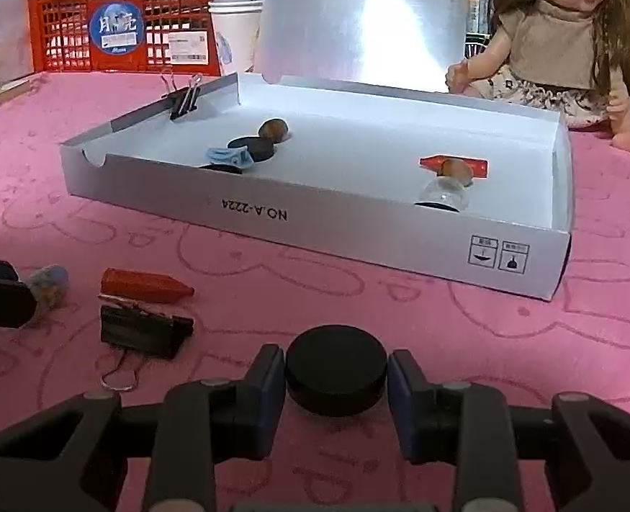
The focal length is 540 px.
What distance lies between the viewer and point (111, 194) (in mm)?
312

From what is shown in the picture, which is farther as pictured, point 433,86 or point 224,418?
point 433,86

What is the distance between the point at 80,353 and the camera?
20.4 cm

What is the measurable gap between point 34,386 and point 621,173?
420 millimetres

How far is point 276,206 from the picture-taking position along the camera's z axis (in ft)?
0.87

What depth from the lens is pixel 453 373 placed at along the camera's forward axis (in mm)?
197

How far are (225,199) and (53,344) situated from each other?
11.6cm

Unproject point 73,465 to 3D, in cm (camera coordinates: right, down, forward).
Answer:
(-3.4, 2.9, 6.6)

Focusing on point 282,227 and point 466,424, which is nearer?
point 466,424

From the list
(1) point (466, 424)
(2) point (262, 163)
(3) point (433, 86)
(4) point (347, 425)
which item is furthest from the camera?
(3) point (433, 86)

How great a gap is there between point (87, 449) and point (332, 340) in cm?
8.7

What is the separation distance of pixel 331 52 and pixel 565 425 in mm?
532

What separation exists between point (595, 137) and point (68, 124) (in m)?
0.51

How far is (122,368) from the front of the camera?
19.8 centimetres

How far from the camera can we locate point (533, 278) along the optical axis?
22.9cm

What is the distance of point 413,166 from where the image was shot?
0.37 m

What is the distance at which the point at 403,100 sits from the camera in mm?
441

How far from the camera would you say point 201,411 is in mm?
86

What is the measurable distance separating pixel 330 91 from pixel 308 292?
27.8 cm

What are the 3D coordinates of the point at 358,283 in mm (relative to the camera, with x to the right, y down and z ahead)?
(20, 13, 246)

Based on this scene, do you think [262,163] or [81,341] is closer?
[81,341]

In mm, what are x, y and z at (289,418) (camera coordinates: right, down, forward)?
(-9, 56, 178)

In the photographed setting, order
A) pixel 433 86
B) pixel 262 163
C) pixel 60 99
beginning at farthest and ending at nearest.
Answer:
pixel 60 99
pixel 433 86
pixel 262 163
